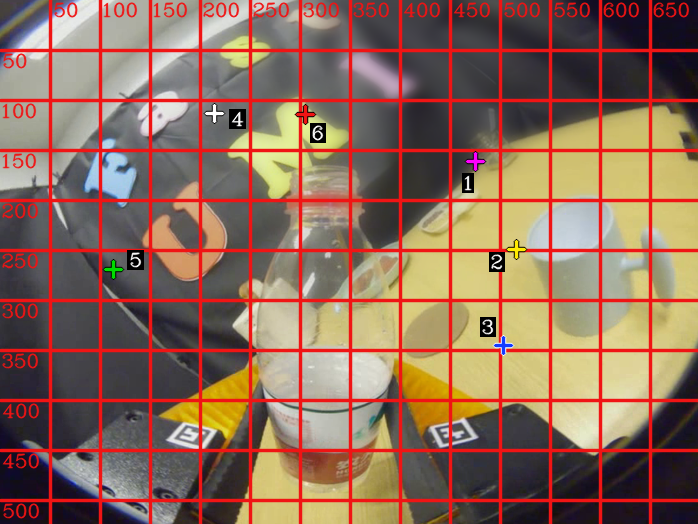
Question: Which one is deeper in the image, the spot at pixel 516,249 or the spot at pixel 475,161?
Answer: the spot at pixel 475,161

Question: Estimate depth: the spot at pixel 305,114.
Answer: 79 centimeters

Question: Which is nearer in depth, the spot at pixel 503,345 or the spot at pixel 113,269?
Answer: the spot at pixel 503,345

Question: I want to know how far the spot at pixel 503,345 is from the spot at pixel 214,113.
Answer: 111 centimeters

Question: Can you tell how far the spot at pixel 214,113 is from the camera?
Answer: 77 centimeters

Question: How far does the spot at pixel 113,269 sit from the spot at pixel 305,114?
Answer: 98 centimeters

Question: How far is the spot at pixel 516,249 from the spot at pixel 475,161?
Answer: 67 centimeters

